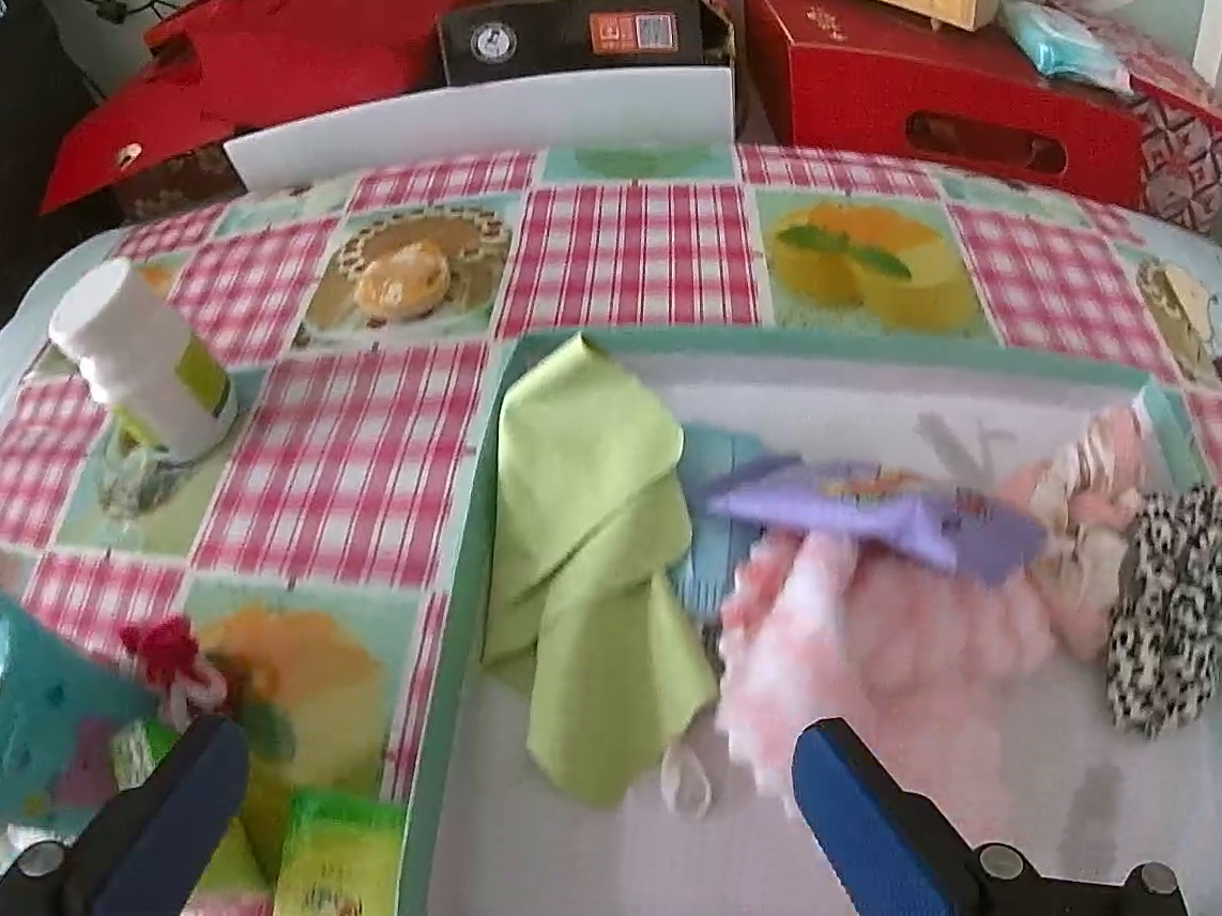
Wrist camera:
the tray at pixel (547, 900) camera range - 17.6 centimetres
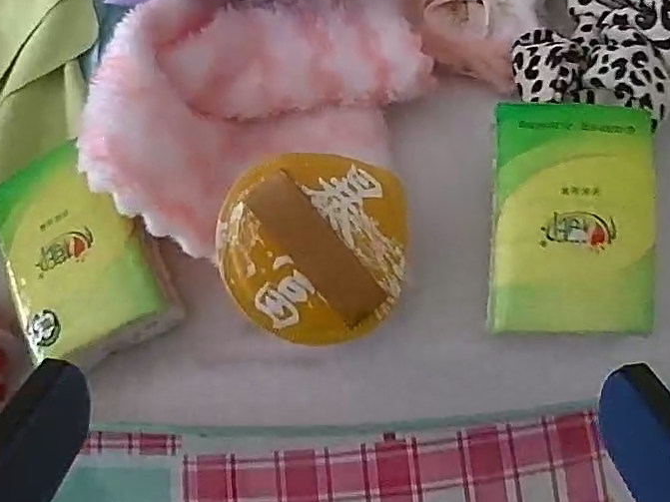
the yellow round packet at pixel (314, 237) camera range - 15.3 centimetres
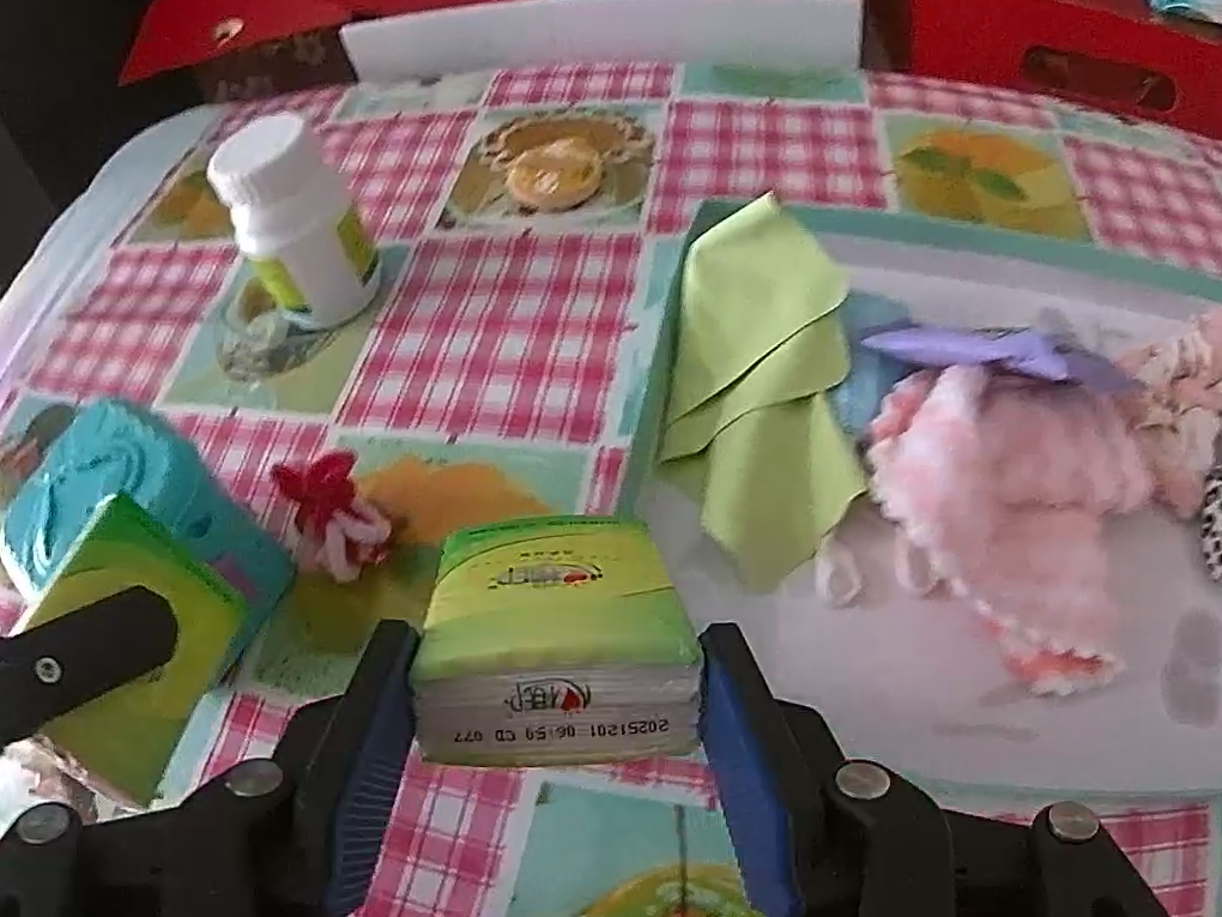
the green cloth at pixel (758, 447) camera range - 24.3 centimetres
